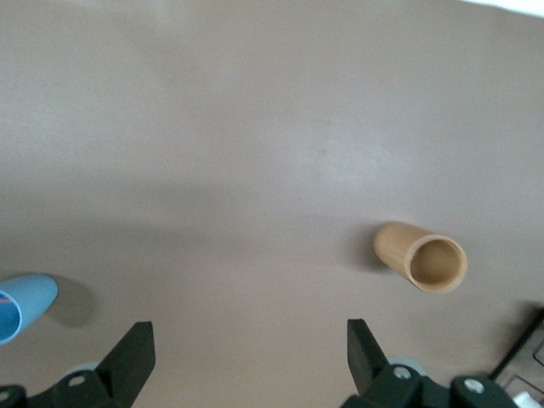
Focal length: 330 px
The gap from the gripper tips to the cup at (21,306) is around 43.9 cm.
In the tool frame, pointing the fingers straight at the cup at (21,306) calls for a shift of 32.9 cm to the left and 10.9 cm down.
